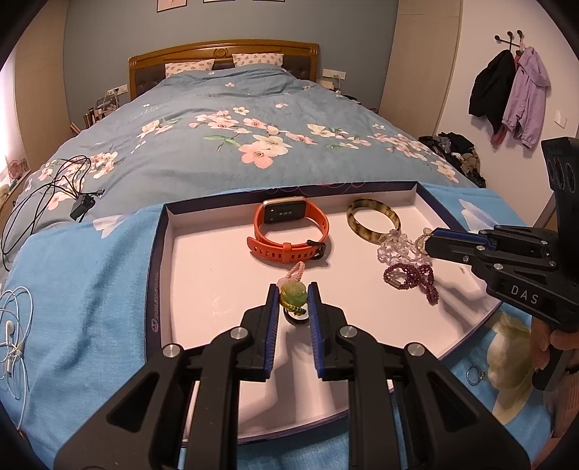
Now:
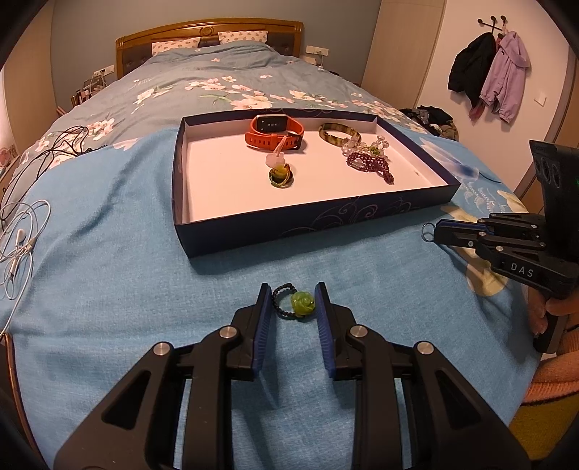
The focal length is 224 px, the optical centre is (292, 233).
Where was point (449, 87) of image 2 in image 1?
[470, 111]
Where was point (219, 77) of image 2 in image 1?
[230, 108]
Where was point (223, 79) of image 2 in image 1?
[234, 111]
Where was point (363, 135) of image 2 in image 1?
[401, 214]
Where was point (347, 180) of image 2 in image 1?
[383, 311]
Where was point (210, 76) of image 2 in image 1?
[221, 106]
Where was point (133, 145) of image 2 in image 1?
[111, 233]
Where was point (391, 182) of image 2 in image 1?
[435, 300]
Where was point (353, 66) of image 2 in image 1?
[369, 91]
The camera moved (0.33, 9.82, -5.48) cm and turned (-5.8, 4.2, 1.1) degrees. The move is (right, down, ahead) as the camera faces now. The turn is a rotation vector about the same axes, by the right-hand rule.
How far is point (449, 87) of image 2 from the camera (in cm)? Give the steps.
In image 1: (470, 111)
Lens distortion: too large to triangulate
Depth: about 109.7 cm
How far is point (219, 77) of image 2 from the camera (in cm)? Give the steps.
In image 1: (230, 108)
Lens distortion: too large to triangulate
Depth: about 68.9 cm
